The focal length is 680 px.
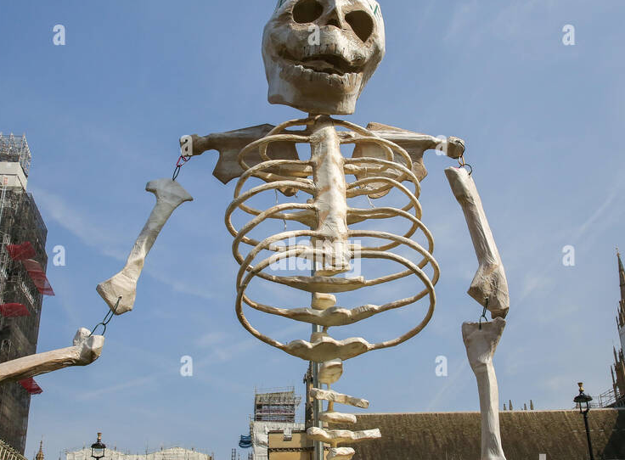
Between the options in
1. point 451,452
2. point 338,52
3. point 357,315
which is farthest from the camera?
point 451,452

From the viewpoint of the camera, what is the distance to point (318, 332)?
5.92m

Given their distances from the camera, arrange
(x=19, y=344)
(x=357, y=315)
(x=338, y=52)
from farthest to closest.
1. (x=19, y=344)
2. (x=338, y=52)
3. (x=357, y=315)

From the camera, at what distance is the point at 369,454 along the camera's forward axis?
43.0 meters

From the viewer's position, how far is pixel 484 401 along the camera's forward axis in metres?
5.69

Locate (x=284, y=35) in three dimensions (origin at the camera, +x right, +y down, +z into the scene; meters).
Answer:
(-0.28, -1.97, 7.17)

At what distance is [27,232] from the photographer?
188 feet

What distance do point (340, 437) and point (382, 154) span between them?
3.26 m

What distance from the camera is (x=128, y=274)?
6191 mm

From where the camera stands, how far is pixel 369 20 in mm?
7432

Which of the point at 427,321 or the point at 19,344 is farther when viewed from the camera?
the point at 19,344

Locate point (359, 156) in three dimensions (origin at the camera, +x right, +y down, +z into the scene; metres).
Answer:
(0.51, -0.79, 7.54)

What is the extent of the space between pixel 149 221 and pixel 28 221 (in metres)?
55.8

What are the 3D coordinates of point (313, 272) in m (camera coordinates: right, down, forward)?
(0.01, 0.38, 6.11)

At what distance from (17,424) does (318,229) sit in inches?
2322

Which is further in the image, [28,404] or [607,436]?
[28,404]

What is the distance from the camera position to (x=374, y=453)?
43081mm

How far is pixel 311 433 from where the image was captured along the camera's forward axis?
18.9 feet

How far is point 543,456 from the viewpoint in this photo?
42.7m

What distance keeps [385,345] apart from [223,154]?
2.86 metres

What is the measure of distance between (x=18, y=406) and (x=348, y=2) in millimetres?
58828

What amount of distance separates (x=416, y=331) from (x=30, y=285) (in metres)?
57.9

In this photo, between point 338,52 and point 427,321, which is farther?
point 338,52
